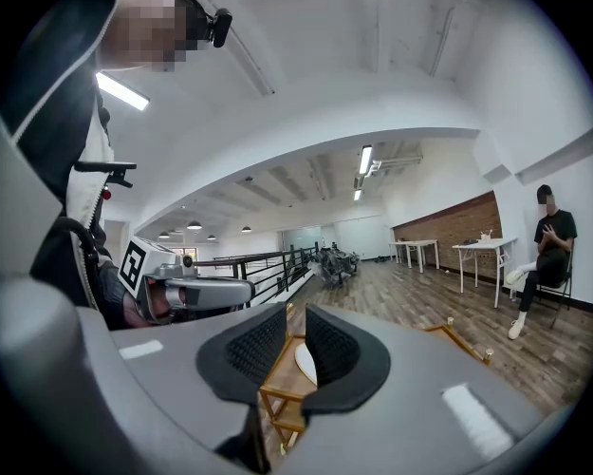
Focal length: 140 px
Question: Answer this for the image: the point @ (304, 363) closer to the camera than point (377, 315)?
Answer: yep

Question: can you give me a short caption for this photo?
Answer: a wide-angle view from a gripper in a bright white room with wood flooring and someone sitting off to the right.

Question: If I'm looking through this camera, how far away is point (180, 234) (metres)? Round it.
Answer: It's about 5.2 metres away.

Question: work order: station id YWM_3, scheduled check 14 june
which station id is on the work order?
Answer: YWM_3

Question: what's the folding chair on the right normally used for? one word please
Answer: sitting

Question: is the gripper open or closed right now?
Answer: it's open, with a gap between the two black fingers.

